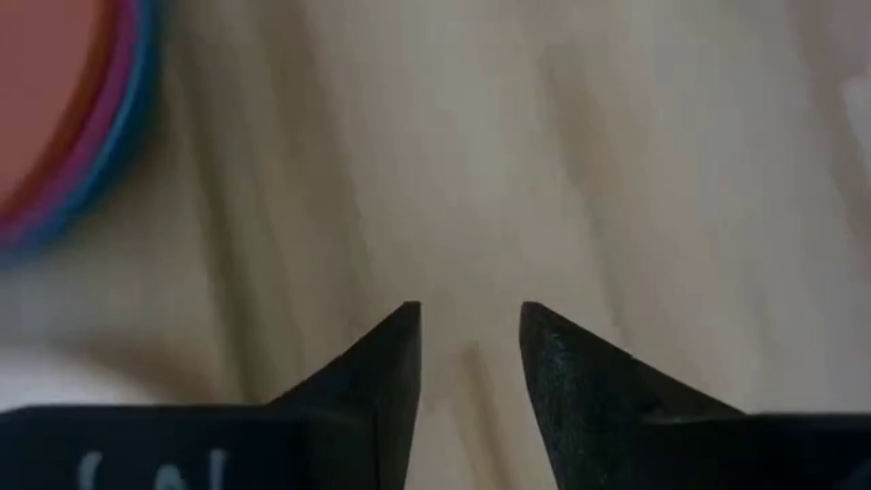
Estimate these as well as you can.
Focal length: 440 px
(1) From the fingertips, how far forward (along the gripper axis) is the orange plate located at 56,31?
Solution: 5.7cm
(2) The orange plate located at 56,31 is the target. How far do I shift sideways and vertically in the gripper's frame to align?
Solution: Left 13.2cm, up 7.3cm
